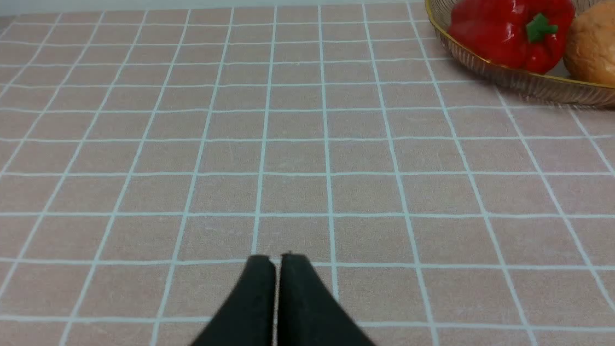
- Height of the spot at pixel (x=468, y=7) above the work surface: 5.5cm.
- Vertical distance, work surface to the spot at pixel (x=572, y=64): 2.8cm.
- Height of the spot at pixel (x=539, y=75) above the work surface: 3.2cm.
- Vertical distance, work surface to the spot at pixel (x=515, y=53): 4.2cm.
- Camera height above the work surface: 23.1cm.
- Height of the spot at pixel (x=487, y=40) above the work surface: 4.7cm.
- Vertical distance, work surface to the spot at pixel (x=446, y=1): 3.4cm.
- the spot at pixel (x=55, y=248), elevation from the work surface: 0.0cm.
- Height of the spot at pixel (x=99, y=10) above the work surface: 0.0cm.
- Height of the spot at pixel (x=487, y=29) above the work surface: 5.3cm.
